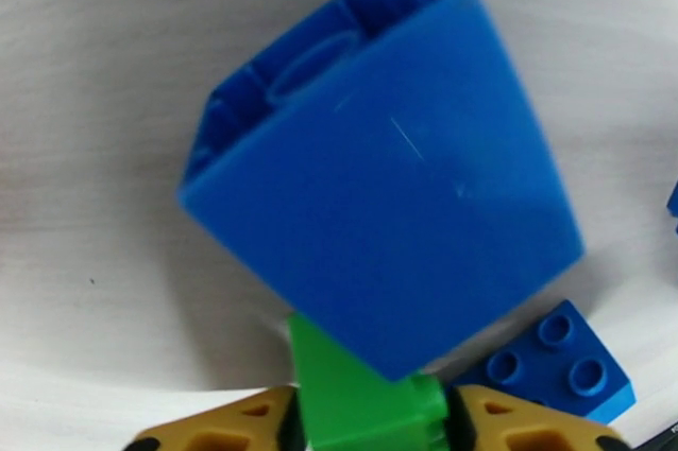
1. Would a student be correct in claiming the camera is closer to the large blue lego at pixel 370,166 than to the small green brick at pixel 373,430?
Yes
2. If you pan a magnifier downward starting at the photo's top edge, which of the small green brick at pixel 373,430 or the large blue lego at pixel 370,166 does it pass over first?
The large blue lego
